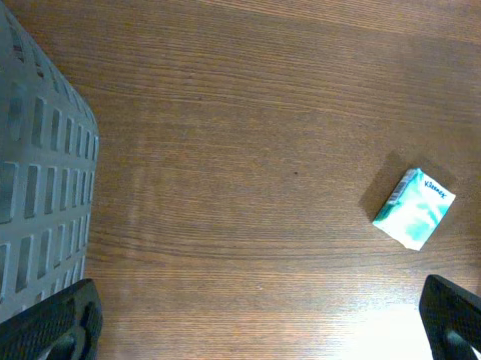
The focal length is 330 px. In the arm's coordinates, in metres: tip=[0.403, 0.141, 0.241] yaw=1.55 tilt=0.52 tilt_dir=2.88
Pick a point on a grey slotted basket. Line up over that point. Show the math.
Grey slotted basket: pixel (19, 133)
Where the gripper would land: (229, 223)
Error right in the picture ~ -0.104 m
Error up in the picture ~ 0.057 m
Picture right, in the arm's axes = (cos(yaw), sin(yaw)) = (cos(1.55), sin(1.55)) = (0.021, 1.000)
Picture up, in the arm's axes = (-sin(yaw), cos(yaw)) = (-1.000, 0.021)
Move = error right * picture right + error up * picture up = -0.104 * (0.021, 1.000) + 0.057 * (-1.000, 0.021) = (-0.059, -0.103) m
Goal = tip + move = (0.403, 0.141) + (-0.059, -0.103) = (0.344, 0.038) m
Length of the move = sqrt((-0.059)**2 + (-0.103)**2) = 0.119 m
Lined up to begin with (within 0.02 m)? 0.119 >= 0.02, so no
